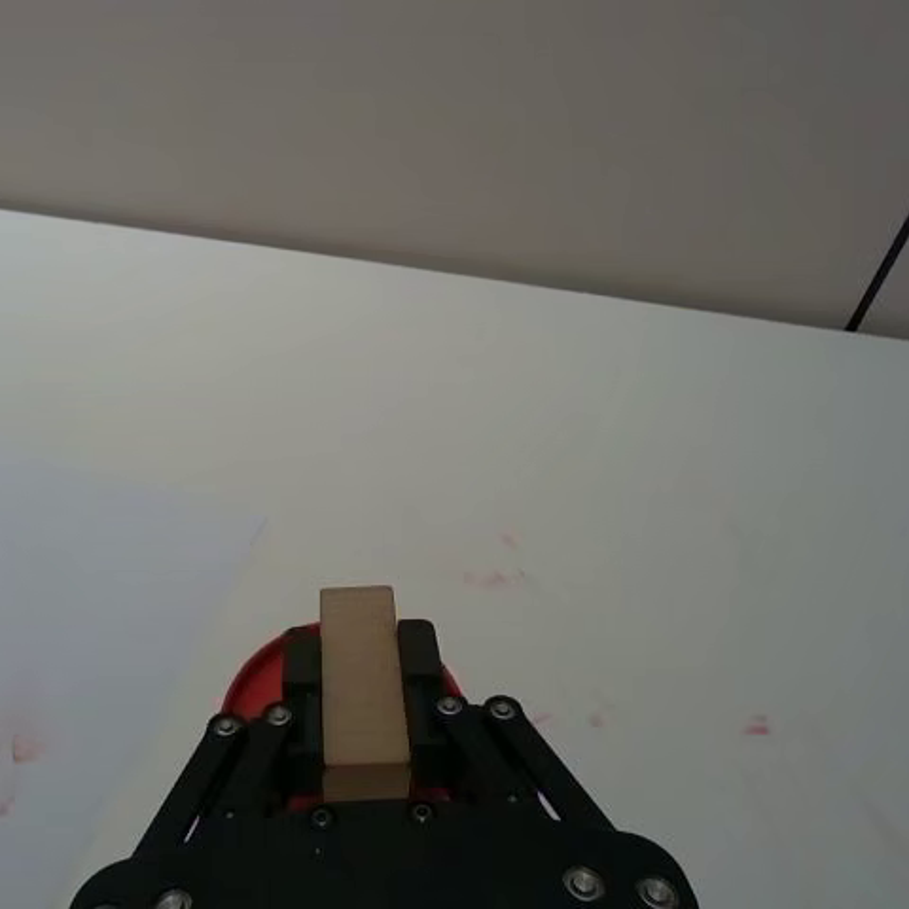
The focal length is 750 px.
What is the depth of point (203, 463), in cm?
27.2
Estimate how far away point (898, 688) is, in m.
0.22
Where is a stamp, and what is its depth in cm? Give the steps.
Pixel: (358, 695)
Edge pixels: (323, 694), (403, 691)
Size in pixels = √((403 - 323)² + (694 - 691)²) = 80 px
Physical size ≈ 1.6 cm
Depth = focal length · physical size / size in pixels = 750 · 1.6 / 80 = 15.0 cm
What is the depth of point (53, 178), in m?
0.41
